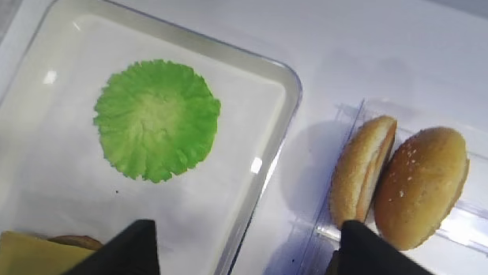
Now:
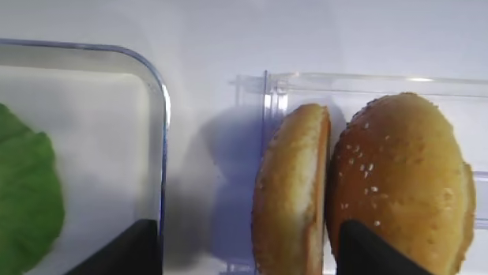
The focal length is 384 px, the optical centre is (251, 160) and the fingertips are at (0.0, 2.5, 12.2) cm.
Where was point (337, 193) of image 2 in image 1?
[389, 169]
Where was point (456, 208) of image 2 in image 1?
[455, 174]
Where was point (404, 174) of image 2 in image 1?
[432, 154]
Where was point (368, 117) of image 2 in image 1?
[419, 132]
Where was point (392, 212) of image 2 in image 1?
[419, 172]
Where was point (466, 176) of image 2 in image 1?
[465, 163]
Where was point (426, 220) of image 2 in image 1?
[437, 177]
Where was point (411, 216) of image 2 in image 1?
[430, 174]
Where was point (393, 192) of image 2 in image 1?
[423, 162]
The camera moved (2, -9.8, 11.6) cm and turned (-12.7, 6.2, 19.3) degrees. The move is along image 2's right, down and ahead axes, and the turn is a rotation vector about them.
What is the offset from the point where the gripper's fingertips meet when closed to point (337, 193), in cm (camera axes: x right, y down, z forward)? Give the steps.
Match in image 1: (389, 169)
Lens distortion: small
Corrected for the turn = (389, 169) rotated by (12.7, -6.2, -19.3) degrees = (329, 46)
Disparity in y = 46 - 193 = -147 px
Pixels from centre = 46 - 160 = -114 px
Depth = (focal length * move down - pixels from centre * move ahead) / disparity = (384 * (-9.8) - (-114) * 11.6) / (-147) = (-3763.2 - (-1322.4)) / (-147) = -2440.8 / (-147) = 16.6 cm
Right of the camera = (x - centre x) * depth / focal length = (337 - 251) * 16.6 / 384 = 3.7 cm
Down from the camera = (y - centre y) * depth / focal length = (193 - 160) * 16.6 / 384 = 1.4 cm
Offset = (right, down, depth) - fingertips = (3.7, 1.4, 16.6) - (0.0, 2.5, 12.2) = (3.7, -1.1, 4.4) cm
Would the fingertips close on that exact spot? no
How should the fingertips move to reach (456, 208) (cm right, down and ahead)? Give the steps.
Match in image 1: (455, 174)
Lens distortion: small
Corrected for the turn = (455, 174) rotated by (12.7, -6.2, -19.3) degrees = (390, 30)
Disparity in y = 30 - 208 = -178 px
Pixels from centre = 30 - 160 = -130 px
Depth = (focal length * move down - pixels from centre * move ahead) / disparity = (384 * (-9.8) - (-130) * 11.6) / (-178) = (-3763.2 - (-1508)) / (-178) = -2255.2 / (-178) = 12.7 cm
Right of the camera = (x - centre x) * depth / focal length = (456 - 251) * 12.7 / 384 = 6.8 cm
Down from the camera = (y - centre y) * depth / focal length = (208 - 160) * 12.7 / 384 = 1.6 cm
Offset = (right, down, depth) - fingertips = (6.8, 1.6, 12.7) - (0.0, 2.5, 12.2) = (6.8, -0.9, 0.5) cm
Would the fingertips close on that exact spot? no
